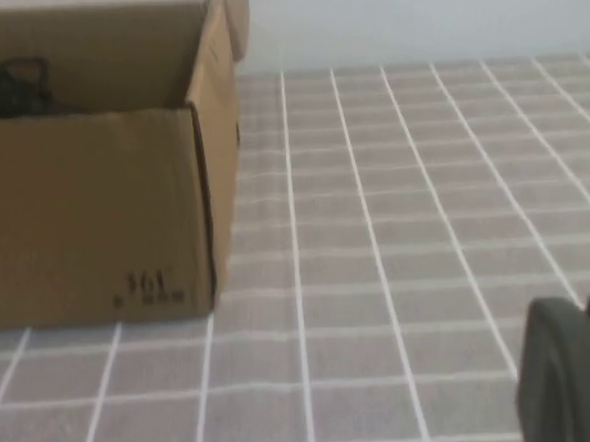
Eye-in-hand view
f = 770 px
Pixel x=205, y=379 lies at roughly 37.3 cm from the camera.
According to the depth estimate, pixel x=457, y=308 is 41.6 cm from the camera.
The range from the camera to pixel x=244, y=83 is 75.3 cm.
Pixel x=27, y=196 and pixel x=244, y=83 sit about 41.2 cm from each other.
